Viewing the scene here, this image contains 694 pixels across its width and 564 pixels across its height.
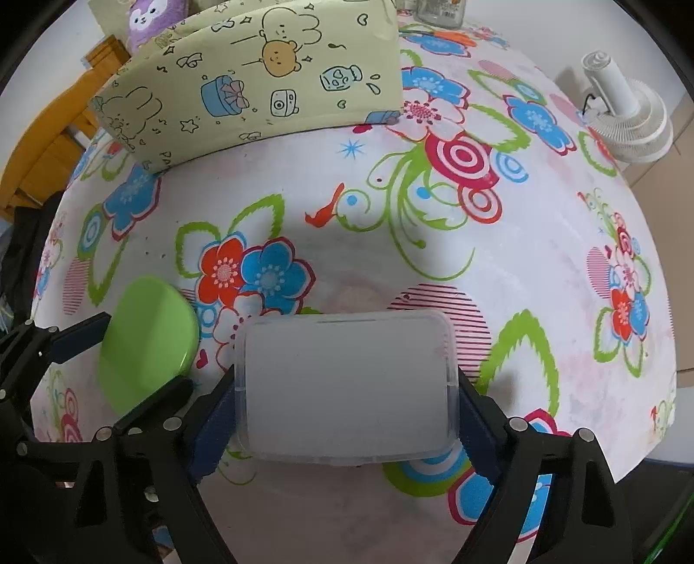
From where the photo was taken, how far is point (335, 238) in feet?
0.45

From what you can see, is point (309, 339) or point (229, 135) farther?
point (229, 135)

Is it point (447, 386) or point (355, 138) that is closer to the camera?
point (447, 386)

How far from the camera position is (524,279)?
12.4 cm

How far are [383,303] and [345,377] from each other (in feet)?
0.15

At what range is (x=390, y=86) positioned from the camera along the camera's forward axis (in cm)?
12.1

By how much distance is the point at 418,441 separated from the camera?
0.08 m

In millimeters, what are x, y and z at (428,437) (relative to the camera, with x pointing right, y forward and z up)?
(30, 83, -50)

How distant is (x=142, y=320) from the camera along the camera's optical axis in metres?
0.12

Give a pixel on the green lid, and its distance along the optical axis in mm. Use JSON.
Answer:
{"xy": [148, 343], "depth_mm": 119}

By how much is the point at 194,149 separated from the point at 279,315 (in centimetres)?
14.1

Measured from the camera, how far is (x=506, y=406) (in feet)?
0.35

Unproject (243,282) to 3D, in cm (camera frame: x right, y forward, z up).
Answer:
(-5.3, 13.4, 0.8)

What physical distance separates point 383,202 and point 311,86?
0.272ft

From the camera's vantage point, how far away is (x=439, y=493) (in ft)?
0.33

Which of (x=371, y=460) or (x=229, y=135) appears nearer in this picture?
(x=371, y=460)

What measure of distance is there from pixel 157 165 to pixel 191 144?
0.04 m

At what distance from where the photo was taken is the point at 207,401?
80 millimetres

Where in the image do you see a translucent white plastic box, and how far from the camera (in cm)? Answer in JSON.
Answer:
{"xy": [347, 386], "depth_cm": 9.0}

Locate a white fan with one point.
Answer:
(625,117)
